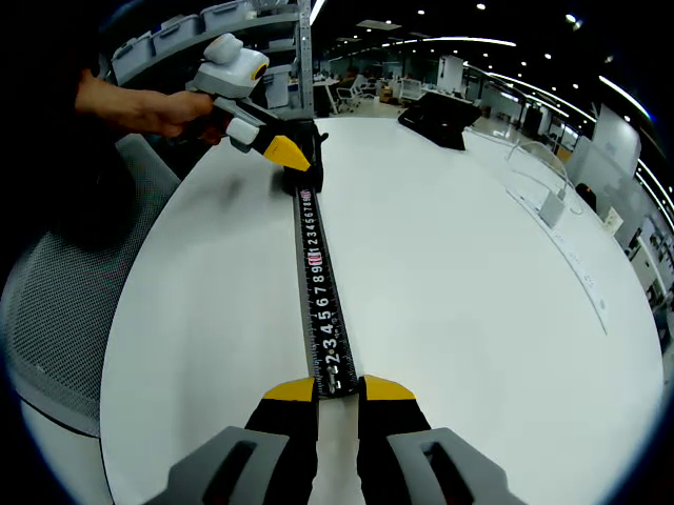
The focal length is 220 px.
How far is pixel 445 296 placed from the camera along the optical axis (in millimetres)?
167

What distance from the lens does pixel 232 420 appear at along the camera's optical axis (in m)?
0.106

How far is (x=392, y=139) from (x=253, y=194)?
32.4cm

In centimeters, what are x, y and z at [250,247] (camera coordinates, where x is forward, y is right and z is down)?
(20.1, -8.5, -1.9)

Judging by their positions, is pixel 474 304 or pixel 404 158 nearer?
pixel 474 304

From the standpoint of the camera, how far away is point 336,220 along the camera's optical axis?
0.225 meters

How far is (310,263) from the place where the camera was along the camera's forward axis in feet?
0.553

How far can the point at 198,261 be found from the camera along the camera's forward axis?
191mm

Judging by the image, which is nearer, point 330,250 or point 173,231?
point 330,250

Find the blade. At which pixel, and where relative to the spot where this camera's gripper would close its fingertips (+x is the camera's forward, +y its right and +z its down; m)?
(315, 285), offset (0.029, -0.021, -0.049)

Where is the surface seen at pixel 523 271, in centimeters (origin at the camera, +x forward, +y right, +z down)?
(18.4, 20.4, 0.4)

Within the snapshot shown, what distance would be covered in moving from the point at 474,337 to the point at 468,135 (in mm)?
686

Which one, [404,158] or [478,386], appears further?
[404,158]

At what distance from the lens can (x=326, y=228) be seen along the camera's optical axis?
217mm

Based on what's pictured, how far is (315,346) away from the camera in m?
0.122

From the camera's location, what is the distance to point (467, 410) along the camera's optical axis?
10.9 cm

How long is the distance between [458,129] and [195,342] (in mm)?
576

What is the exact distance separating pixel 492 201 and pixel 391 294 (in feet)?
0.816
